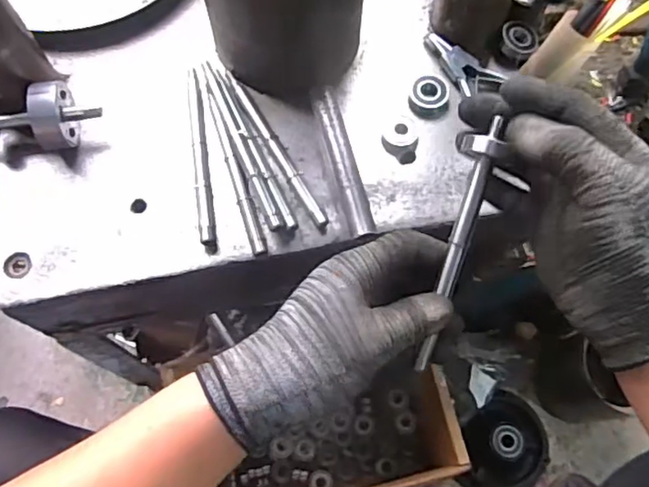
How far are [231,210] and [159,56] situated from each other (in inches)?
6.45

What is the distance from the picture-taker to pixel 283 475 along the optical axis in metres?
0.805

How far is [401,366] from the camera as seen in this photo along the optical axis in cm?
82.7

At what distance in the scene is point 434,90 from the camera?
0.521m

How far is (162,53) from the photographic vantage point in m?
0.541

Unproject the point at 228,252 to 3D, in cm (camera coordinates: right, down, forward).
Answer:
(-7.6, 0.7, 47.6)

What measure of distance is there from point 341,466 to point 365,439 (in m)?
0.048

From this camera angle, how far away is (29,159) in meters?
0.521

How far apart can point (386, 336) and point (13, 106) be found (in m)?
0.374

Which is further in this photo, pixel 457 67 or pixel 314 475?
pixel 314 475

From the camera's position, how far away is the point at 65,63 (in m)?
0.536

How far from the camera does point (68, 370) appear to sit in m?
0.902

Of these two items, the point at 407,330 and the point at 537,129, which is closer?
the point at 537,129

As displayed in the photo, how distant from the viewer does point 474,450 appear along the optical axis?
823 mm

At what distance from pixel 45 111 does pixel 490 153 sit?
0.335 meters

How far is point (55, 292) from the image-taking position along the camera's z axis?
466 millimetres

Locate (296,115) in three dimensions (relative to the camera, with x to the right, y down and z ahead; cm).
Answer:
(-2.4, -11.1, 52.1)

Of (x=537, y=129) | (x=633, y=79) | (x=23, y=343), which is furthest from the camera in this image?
(x=23, y=343)

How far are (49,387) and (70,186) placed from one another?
0.500m

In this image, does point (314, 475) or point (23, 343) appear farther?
point (23, 343)

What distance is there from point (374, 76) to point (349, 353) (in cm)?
29.8

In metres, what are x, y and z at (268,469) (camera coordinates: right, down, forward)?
(-0.075, 0.302, 0.807)

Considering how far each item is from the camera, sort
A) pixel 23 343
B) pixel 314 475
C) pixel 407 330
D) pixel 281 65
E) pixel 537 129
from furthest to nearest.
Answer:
pixel 23 343 → pixel 314 475 → pixel 281 65 → pixel 407 330 → pixel 537 129
